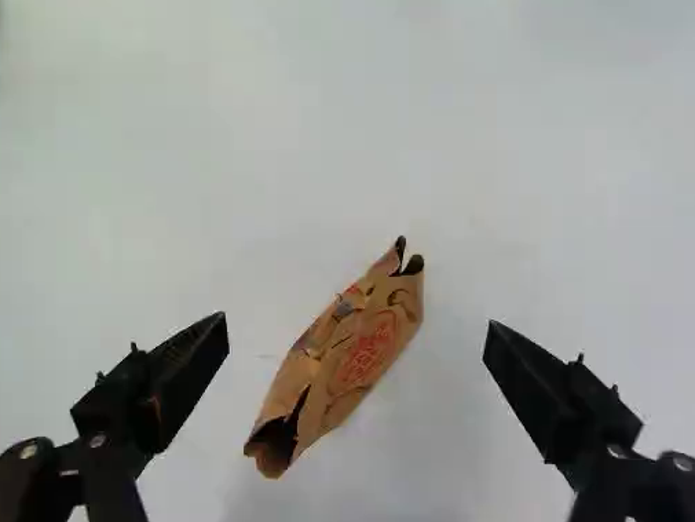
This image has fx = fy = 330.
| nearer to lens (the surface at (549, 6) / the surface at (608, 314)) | the surface at (608, 314) |
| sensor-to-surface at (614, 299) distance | 775 millimetres |
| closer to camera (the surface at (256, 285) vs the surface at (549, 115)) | the surface at (256, 285) |
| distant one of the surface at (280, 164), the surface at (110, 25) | the surface at (110, 25) |
